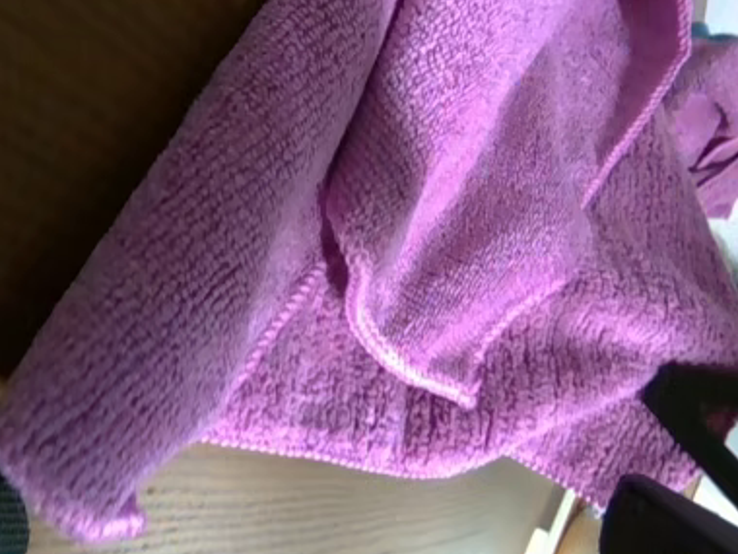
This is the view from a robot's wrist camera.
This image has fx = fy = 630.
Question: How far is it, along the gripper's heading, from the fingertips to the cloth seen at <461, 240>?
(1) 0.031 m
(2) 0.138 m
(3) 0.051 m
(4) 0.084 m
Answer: (4) 0.084 m

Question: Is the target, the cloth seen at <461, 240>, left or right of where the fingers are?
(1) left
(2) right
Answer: (2) right

